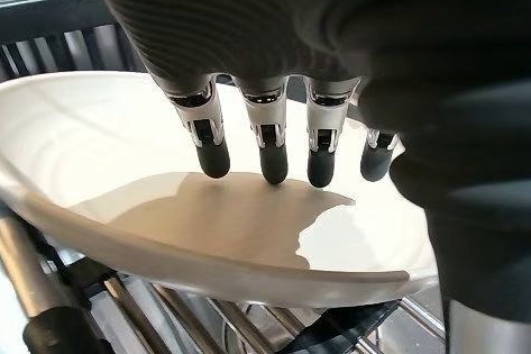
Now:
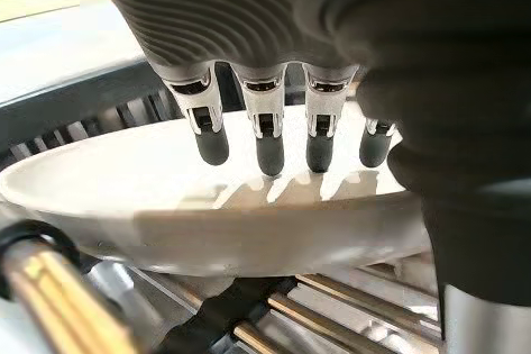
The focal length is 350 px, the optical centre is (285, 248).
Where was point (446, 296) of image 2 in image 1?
on the gripper
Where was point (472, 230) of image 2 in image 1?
on the gripper
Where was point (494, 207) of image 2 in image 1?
on the gripper
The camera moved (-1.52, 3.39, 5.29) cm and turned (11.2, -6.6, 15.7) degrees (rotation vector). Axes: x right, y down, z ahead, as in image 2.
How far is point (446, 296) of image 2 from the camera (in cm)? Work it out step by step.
Match in image 1: it moves with the camera, so can't triangulate
Estimated depth ≈ 7.2 cm
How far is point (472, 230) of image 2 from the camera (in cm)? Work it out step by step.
Match in image 1: it moves with the camera, so can't triangulate
Estimated depth ≈ 5.8 cm
